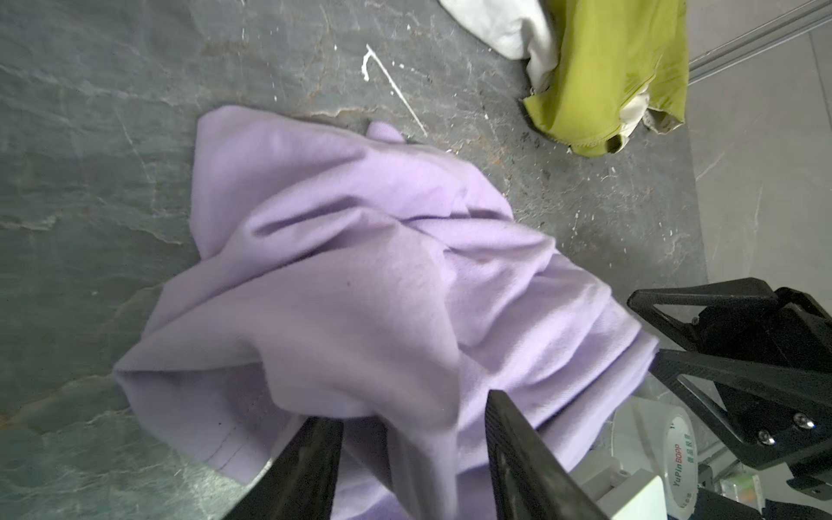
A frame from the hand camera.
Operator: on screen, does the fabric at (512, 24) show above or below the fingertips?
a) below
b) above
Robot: b)
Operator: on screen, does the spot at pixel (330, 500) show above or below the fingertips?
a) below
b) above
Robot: a)
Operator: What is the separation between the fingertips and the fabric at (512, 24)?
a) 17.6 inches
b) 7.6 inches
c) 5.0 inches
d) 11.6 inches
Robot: d)
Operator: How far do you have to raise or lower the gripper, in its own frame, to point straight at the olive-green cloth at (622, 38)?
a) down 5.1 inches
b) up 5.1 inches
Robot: b)
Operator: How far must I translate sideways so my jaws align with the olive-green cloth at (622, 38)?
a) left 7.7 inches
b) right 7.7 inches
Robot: b)
